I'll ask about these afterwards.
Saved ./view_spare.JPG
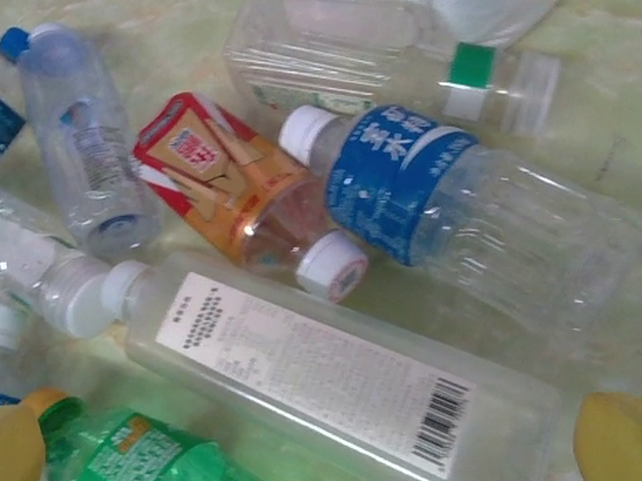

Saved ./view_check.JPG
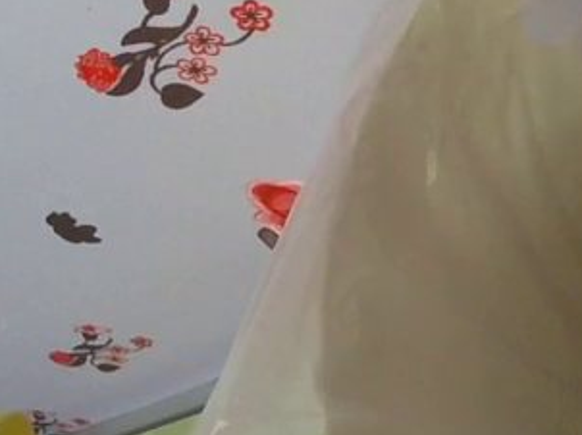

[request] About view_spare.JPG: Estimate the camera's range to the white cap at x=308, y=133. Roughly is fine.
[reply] 258 millimetres
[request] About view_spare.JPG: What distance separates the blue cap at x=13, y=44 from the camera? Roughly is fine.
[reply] 360 millimetres
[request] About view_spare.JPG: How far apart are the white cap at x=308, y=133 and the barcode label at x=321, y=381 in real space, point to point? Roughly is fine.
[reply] 119 millimetres
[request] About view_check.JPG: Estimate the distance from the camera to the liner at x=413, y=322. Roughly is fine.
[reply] 198 millimetres
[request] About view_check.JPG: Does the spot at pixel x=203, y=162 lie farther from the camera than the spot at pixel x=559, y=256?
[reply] Yep
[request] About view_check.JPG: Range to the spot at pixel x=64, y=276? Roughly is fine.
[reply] 618 millimetres
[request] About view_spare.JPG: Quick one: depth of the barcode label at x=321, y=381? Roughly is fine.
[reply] 199 millimetres
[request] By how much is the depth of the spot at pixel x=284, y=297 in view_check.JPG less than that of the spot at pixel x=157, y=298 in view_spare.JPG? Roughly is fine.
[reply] 46 millimetres
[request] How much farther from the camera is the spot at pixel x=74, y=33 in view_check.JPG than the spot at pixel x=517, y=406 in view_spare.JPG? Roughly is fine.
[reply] 217 millimetres
